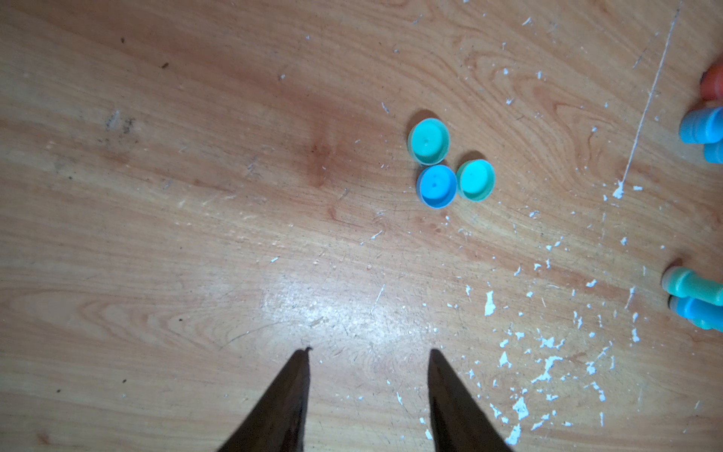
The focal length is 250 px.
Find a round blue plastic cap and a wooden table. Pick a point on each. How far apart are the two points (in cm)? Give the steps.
Round blue plastic cap: at (437, 185), depth ≈ 17.1 cm
Wooden table: at (156, 234), depth ≈ 14.2 cm
Offset in the image plane ≈ 16.8 cm
Depth offset = 17.1 - 14.2 = 2.9 cm
Distance = sqrt(offset in the image plane^2 + depth offset^2) = sqrt(16.8^2 + 2.9^2) = 17.0 cm
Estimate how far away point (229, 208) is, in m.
0.15
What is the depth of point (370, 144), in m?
0.16
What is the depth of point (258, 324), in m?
0.16
